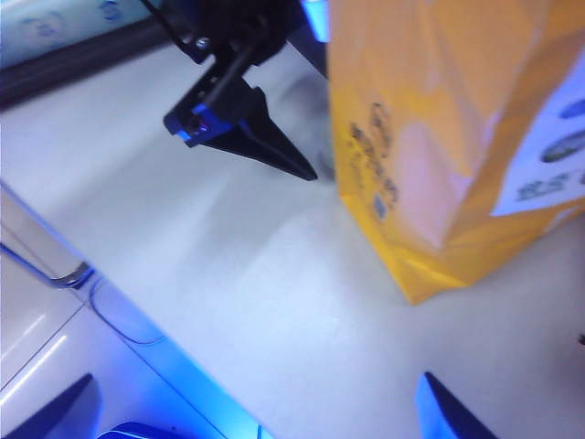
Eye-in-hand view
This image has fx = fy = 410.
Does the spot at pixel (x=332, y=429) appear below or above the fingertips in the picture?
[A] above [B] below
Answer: [B] below
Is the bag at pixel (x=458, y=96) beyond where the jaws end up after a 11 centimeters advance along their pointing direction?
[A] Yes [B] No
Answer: [B] No
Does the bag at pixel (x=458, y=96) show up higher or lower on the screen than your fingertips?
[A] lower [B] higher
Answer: [B] higher
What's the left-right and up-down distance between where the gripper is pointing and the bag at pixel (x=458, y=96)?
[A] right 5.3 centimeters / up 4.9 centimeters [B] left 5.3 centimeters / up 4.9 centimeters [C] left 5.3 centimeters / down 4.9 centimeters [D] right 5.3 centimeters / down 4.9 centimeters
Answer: [A] right 5.3 centimeters / up 4.9 centimeters
